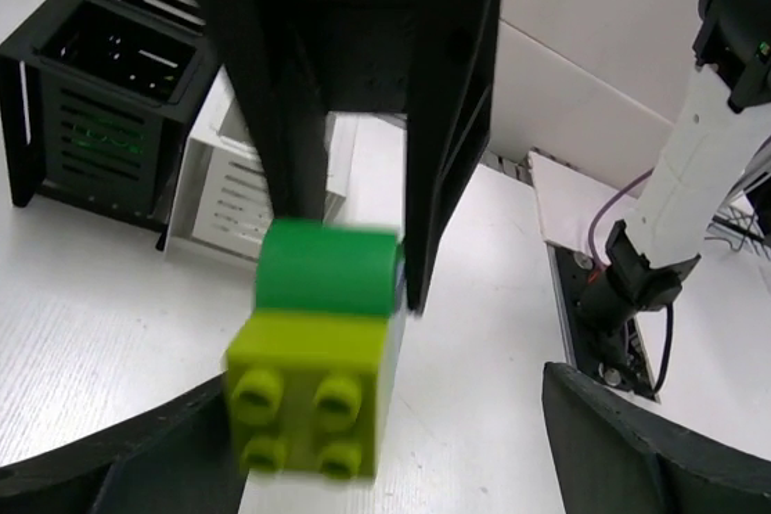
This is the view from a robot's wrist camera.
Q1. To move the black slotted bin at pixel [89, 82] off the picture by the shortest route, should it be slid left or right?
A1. left

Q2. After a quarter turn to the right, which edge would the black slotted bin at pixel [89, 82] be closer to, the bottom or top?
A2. top

